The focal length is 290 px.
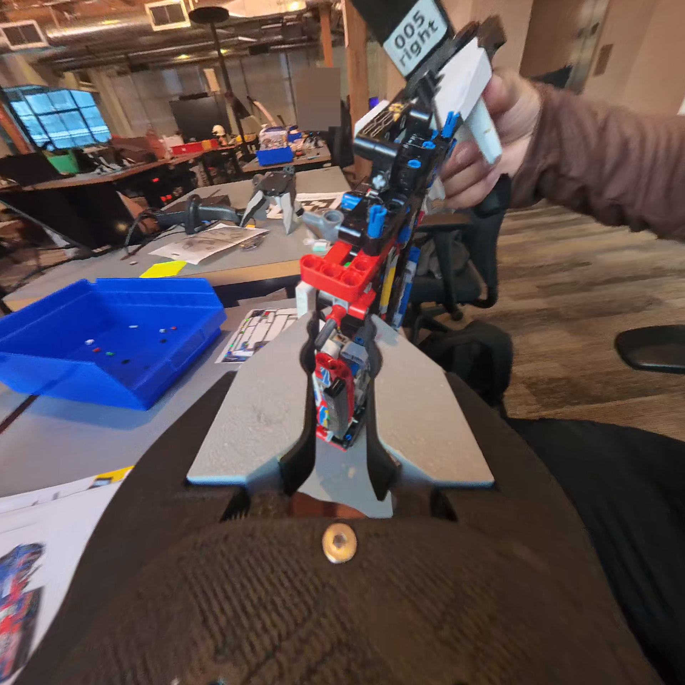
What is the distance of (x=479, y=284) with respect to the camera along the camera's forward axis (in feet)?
3.42

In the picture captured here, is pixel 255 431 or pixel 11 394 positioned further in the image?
pixel 11 394

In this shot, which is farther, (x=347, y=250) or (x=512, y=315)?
(x=512, y=315)

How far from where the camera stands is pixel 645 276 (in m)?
1.72

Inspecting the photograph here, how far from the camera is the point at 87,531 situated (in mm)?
275

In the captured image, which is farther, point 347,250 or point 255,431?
point 347,250

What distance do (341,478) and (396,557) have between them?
0.26 metres

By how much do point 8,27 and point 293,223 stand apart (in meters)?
7.79

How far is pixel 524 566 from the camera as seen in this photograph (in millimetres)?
47

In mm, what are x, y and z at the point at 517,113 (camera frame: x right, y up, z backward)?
(134, 175, -221)

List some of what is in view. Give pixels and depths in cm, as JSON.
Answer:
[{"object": "blue bin", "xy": [111, 333], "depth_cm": 57.0}, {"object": "sticker sheet", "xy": [255, 330], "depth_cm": 52.0}, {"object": "chair", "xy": [463, 259], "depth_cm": 110.9}, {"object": "Lego car model", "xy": [370, 229], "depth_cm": 10.9}]

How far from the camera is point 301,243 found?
0.63 metres

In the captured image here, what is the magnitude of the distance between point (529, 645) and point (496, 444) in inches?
1.50

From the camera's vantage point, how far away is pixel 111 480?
317 millimetres

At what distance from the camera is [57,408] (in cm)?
41.8

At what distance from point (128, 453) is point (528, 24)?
22.426 ft

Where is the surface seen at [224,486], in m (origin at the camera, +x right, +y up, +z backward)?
(-0.026, -0.031, -0.063)

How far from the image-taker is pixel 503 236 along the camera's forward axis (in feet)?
8.11
